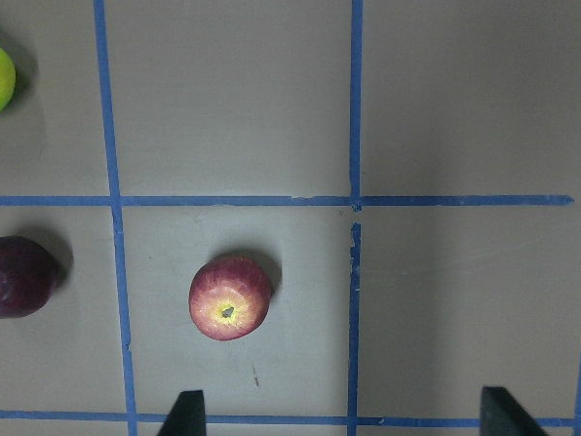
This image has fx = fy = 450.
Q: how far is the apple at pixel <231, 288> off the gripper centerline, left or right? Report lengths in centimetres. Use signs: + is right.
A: -7.9
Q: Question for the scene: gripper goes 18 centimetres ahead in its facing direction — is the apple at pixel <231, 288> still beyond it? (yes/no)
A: Yes
